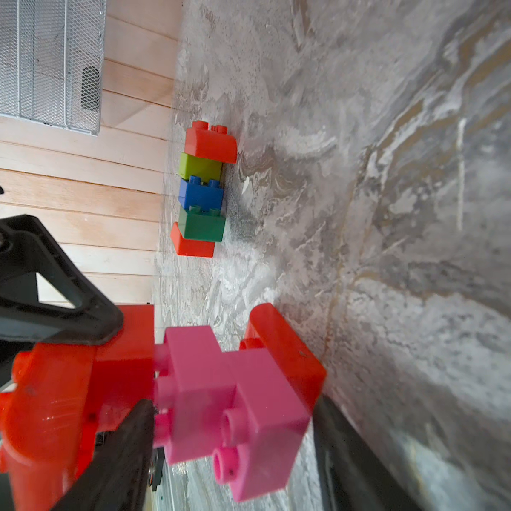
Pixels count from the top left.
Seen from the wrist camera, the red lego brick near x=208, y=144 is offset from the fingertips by 0.023 m left.
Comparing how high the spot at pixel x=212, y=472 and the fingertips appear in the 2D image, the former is lower.
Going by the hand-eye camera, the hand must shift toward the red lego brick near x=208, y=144 up.
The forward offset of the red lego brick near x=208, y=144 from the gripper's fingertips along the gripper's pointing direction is 0.158 m.
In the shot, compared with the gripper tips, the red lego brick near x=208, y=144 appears higher.
